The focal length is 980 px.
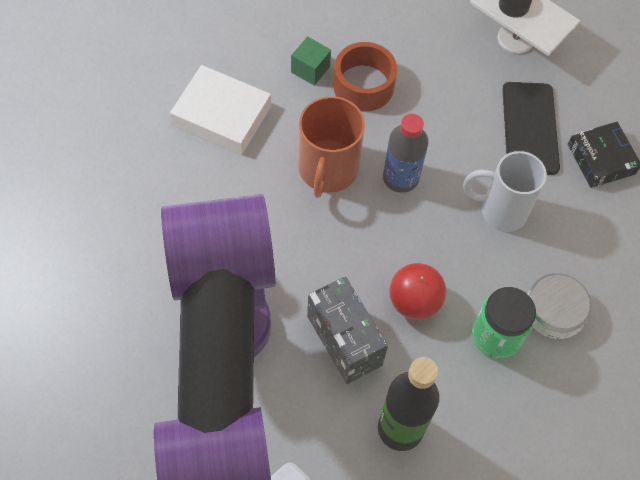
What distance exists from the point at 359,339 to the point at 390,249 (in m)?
0.189

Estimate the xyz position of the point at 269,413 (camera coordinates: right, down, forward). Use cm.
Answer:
(-6.5, 22.3, 125.7)

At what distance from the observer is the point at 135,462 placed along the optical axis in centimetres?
122.3

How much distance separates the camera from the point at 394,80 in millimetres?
1439

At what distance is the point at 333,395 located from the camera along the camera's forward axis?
127.0 cm

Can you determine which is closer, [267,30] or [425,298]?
[425,298]

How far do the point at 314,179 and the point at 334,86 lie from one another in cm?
17.2

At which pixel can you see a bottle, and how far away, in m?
[409, 406], 1.099 m

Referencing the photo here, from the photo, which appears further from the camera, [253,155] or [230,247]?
[253,155]

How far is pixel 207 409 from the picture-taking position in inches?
31.25

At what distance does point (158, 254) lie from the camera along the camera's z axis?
135.1 centimetres

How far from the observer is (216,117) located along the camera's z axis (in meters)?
1.413

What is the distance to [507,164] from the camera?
133.4 cm

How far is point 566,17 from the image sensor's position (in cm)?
146.7

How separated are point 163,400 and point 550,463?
0.501 m

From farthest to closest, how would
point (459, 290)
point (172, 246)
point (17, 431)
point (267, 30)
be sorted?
point (267, 30)
point (459, 290)
point (17, 431)
point (172, 246)

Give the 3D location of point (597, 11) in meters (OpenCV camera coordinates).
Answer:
(0.445, -0.366, 1.564)

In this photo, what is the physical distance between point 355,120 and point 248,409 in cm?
63.6
